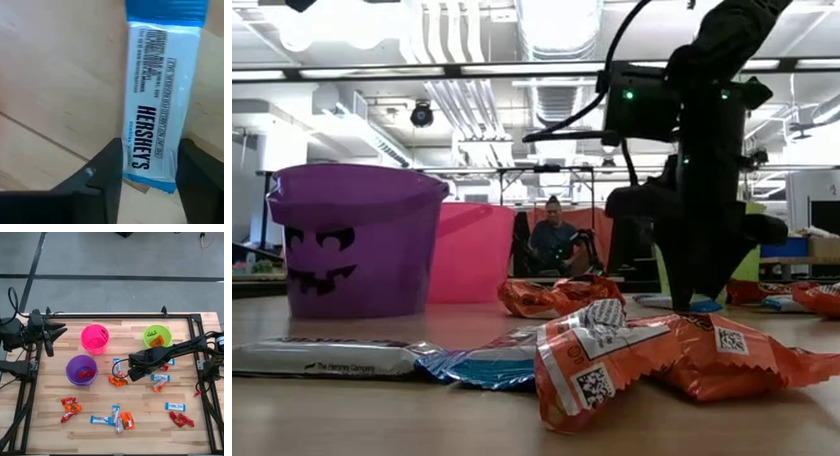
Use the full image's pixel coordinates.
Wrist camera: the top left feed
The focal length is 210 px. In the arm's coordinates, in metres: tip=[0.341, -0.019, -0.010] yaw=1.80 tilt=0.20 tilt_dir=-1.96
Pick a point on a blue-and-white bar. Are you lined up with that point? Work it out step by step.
Blue-and-white bar: pixel (156, 105)
Spot straight below the gripper: (152, 148)
Error right in the picture ≈ 0.002 m
Error up in the picture ≈ 0.026 m
Picture right, in the arm's axes = (cos(yaw), sin(yaw)) = (cos(1.80), sin(1.80)) = (-0.227, 0.974)
Picture up, in the arm's axes = (-sin(yaw), cos(yaw)) = (-0.974, -0.227)
Move = error right × picture right + error up × picture up = 0.002 × (-0.227, 0.974) + 0.026 × (-0.974, -0.227) = (-0.026, -0.004) m
Target = tip + move = (0.341, -0.019) + (-0.026, -0.004) = (0.315, -0.023) m
Length of the move = √((-0.026)² + (-0.004)²) = 0.026 m
Lined up (within 0.02 m)? 0.026 ≥ 0.02, so no
